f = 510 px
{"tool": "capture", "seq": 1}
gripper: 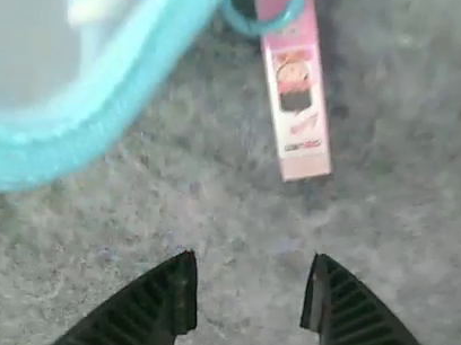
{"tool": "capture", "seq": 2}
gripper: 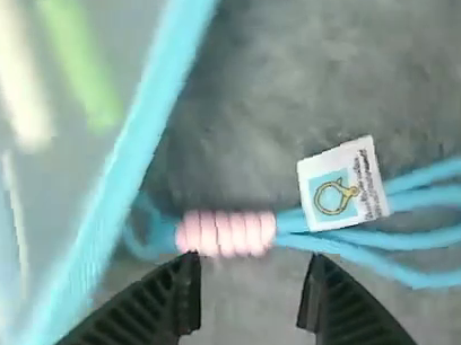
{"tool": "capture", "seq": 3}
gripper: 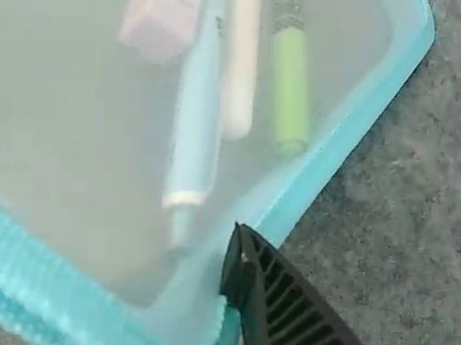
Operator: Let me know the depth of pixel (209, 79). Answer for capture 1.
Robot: 6.9 inches
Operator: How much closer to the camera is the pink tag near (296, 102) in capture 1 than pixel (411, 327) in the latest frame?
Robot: 2.1 inches
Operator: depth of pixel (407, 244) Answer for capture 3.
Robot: 8.6 inches
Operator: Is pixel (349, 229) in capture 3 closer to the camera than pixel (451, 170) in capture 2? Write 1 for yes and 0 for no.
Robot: 0
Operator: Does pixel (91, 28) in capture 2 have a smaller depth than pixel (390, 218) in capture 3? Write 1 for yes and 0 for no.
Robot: 1
